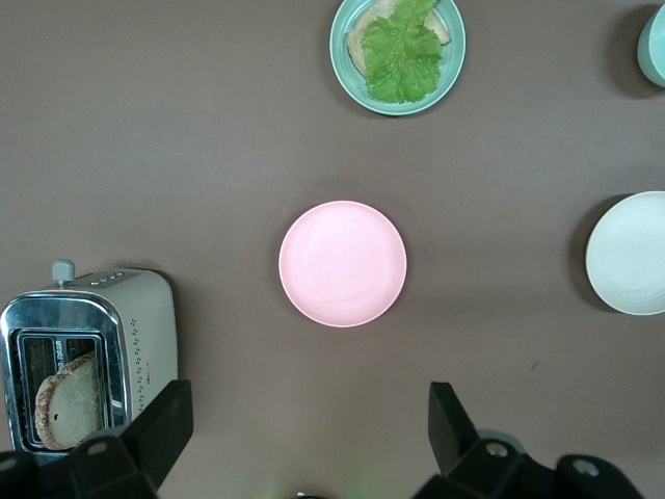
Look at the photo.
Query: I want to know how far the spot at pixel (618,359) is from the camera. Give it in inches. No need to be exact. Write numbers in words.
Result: twenty-seven inches
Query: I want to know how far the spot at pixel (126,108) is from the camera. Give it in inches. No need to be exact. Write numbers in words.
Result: twenty-four inches
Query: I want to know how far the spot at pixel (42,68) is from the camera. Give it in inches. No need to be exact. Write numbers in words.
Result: twenty-four inches
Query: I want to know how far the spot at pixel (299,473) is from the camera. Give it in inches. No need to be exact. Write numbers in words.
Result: twenty-eight inches
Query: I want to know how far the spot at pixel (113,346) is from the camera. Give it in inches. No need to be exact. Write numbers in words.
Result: nineteen inches
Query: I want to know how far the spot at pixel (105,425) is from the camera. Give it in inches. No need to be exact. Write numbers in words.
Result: twenty inches
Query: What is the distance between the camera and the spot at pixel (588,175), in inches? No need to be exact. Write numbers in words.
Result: twenty-five inches
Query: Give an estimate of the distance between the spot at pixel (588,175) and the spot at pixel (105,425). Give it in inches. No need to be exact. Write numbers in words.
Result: thirty-one inches
